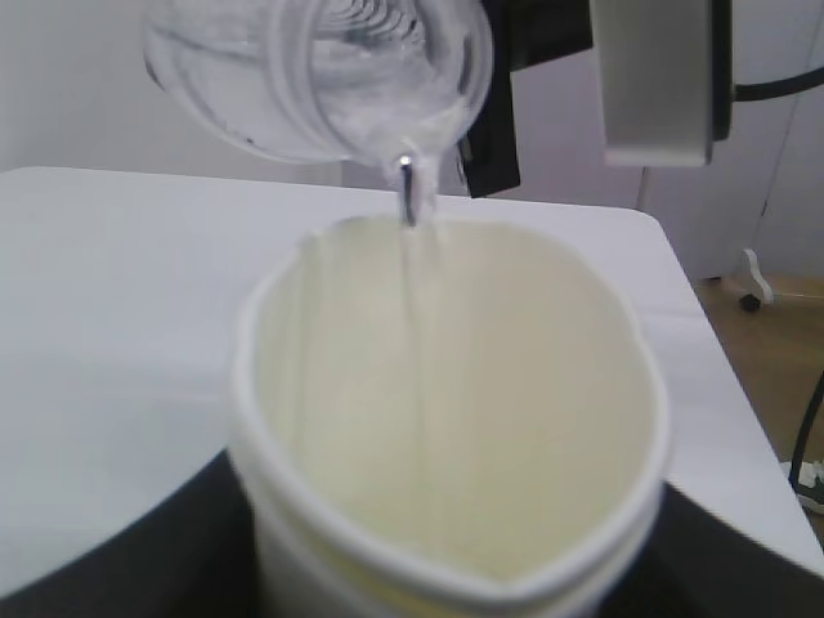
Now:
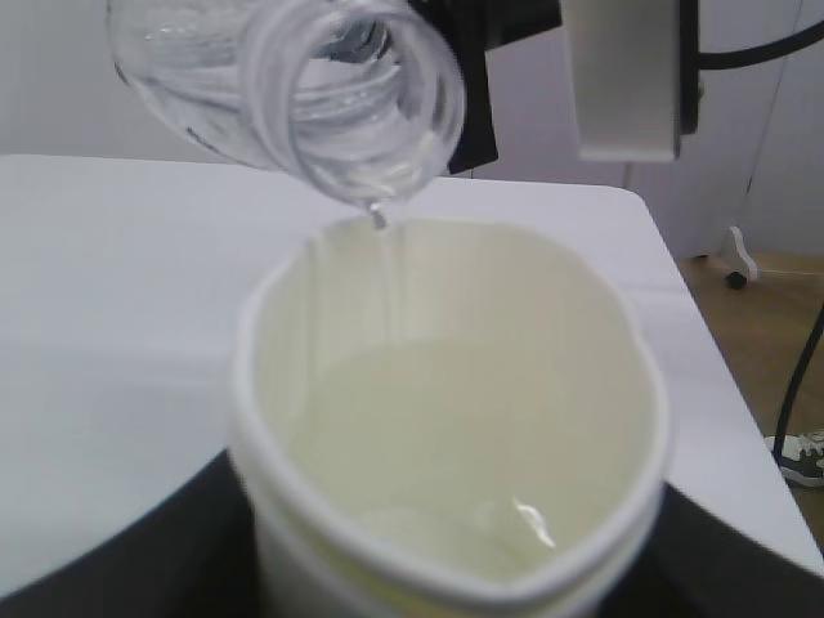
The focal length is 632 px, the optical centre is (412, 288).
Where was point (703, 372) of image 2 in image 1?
[718, 394]
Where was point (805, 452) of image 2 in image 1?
[819, 479]
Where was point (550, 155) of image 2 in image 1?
[565, 174]
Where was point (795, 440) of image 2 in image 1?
[809, 467]
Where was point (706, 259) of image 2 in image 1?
[719, 281]
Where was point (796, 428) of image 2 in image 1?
[811, 454]
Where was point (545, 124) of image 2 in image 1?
[560, 144]
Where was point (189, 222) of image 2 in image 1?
[211, 236]
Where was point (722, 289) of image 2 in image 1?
[737, 311]
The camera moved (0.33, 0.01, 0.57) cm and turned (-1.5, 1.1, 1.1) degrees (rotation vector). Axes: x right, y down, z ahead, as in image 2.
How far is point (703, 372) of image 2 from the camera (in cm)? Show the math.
Same point in image 1: (718, 394)
Lens distortion: small
Corrected for the turn = (718, 394) rotated by (1.5, -1.1, -1.1) degrees = (704, 370)
Shift in y = 370 - 372 = -2 px, too small to triangulate
Depth by eye ~ 32.4 cm
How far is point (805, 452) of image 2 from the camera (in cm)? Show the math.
Same point in image 1: (819, 479)
Lens distortion: small
Corrected for the turn = (819, 479) rotated by (1.5, -1.1, -1.1) degrees = (803, 451)
Shift in x = 803 - 805 = -2 px, too small to triangulate
Depth by eye ~ 119.2 cm
